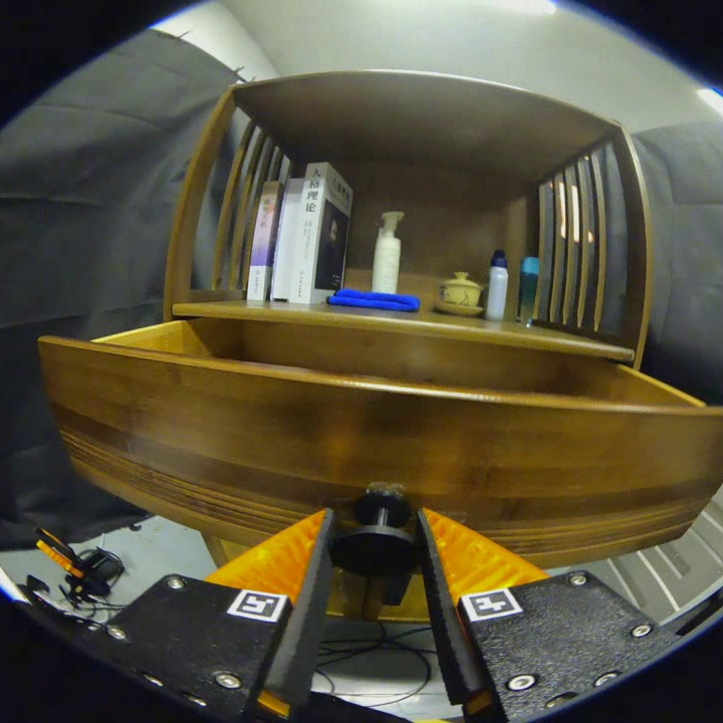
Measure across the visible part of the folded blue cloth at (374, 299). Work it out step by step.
True size ≈ 13.8 cm
Edges: (331, 296), (420, 304)
Size in pixels = √((420 - 331)² + (304 - 296)²) = 89 px
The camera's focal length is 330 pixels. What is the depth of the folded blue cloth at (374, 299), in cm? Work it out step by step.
Depth = focal length · true size / size in pixels = 330 · 13.8 / 89 = 51.2 cm
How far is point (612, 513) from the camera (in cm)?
14.7
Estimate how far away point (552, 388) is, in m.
0.414
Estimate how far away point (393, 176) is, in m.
0.568
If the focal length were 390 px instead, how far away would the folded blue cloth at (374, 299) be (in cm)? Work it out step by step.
Depth = focal length · true size / size in pixels = 390 · 13.8 / 89 = 60.5 cm
